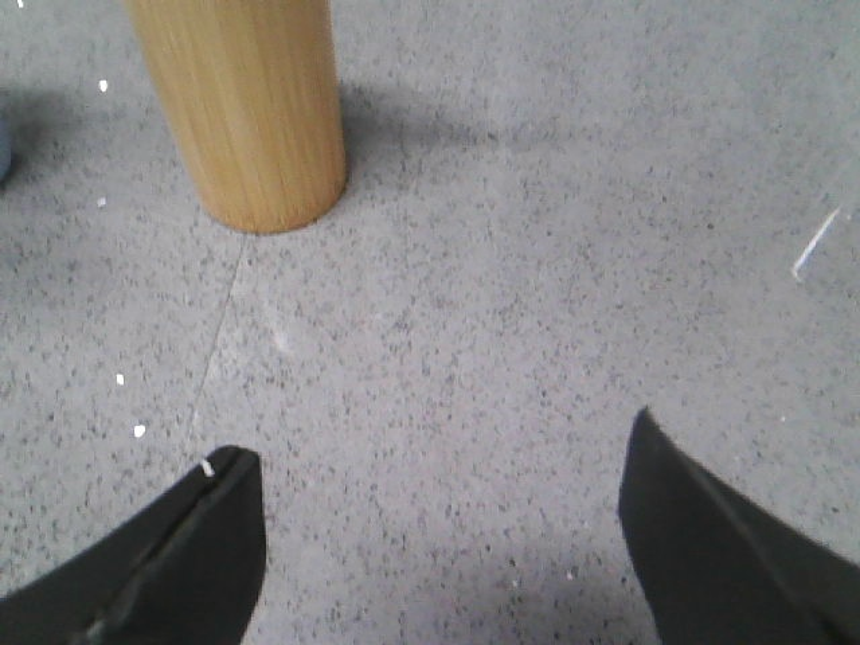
forward distance from the gripper tips along the gripper's pointing direction to the bamboo cylinder (inches)	7.0
lateral correction for the bamboo cylinder	left
